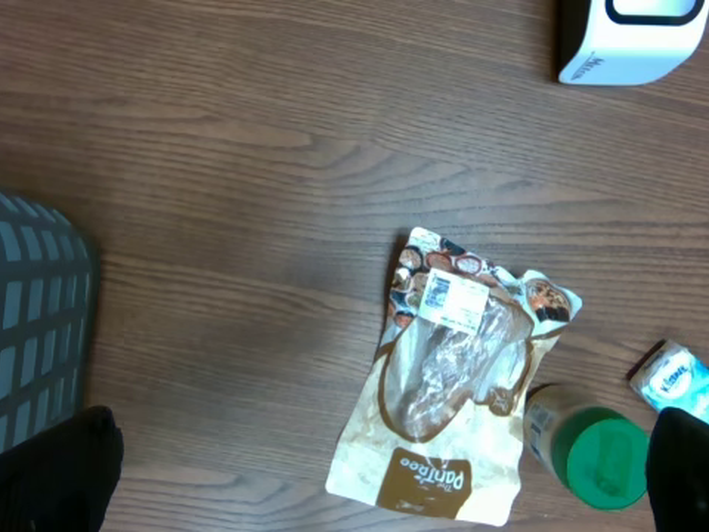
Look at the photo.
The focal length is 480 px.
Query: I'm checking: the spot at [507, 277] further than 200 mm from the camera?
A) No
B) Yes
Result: B)
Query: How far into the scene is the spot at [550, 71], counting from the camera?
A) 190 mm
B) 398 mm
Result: B)
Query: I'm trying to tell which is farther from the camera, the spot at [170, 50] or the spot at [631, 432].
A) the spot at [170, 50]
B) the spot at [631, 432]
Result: A)
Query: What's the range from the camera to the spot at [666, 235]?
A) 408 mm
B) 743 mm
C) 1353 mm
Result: A)
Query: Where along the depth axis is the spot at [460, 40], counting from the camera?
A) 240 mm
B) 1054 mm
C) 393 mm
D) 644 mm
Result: C)
